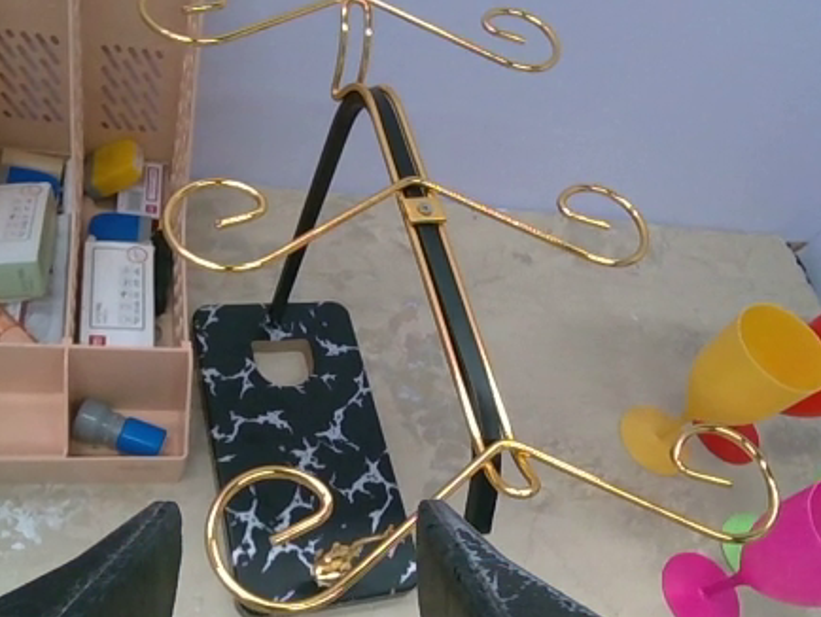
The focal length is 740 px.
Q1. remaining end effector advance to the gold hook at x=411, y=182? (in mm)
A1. The along-axis distance from the fingertips to the gold hook at x=411, y=182 works out to 241 millimetres.

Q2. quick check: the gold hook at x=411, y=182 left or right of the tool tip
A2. To bring the tool in line with the gold hook at x=411, y=182, nudge it right.

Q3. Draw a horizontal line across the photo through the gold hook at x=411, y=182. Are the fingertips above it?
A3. No.

